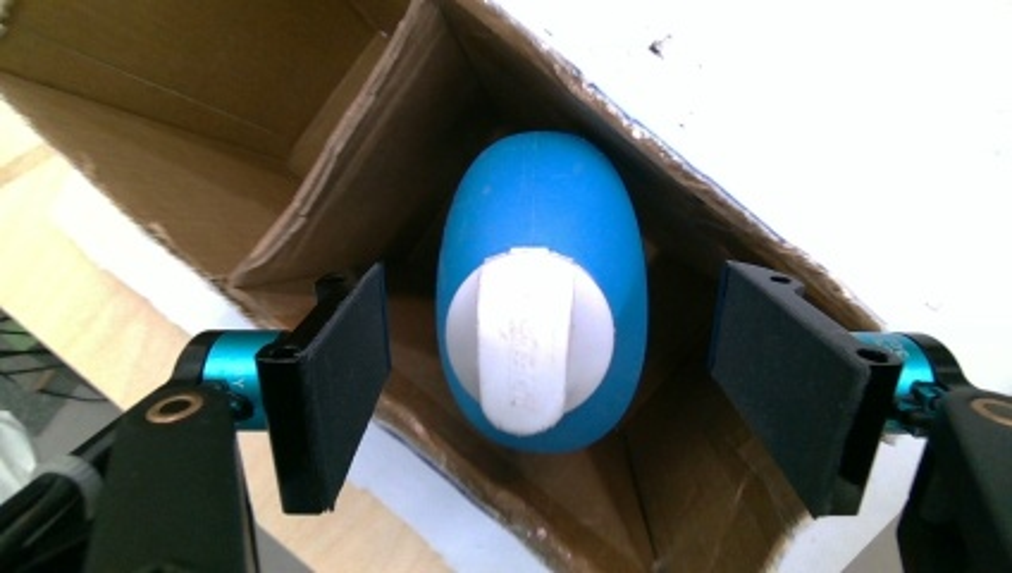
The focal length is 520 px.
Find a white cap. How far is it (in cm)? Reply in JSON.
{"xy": [528, 316], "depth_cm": 8.7}
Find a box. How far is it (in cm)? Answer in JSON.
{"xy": [280, 125], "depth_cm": 27.7}
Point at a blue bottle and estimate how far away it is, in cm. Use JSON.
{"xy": [542, 268], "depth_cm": 8.9}
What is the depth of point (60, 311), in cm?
35.9
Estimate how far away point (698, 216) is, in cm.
14.0
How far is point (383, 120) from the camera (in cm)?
14.8
